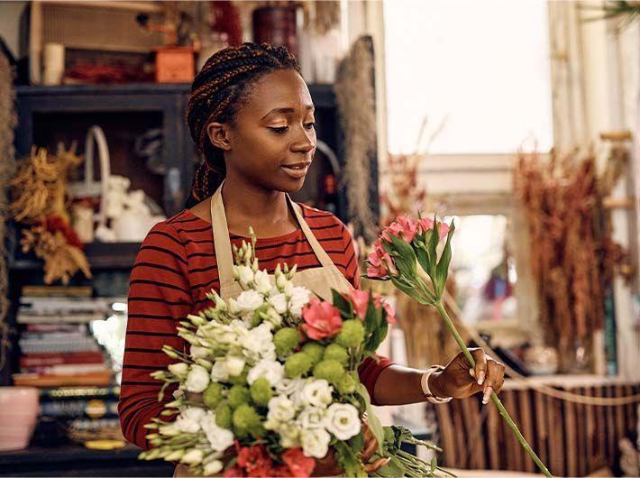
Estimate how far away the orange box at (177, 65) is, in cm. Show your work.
Opposite edges: (154, 65), (195, 65)
Actual size ≈ 14.7 cm
Apparent size = 195 - 154 = 41 px
Focal length ≈ 880 px
Distance = focal length * actual size / apparent size = 880 * 14.7 / 41 = 315.5 cm
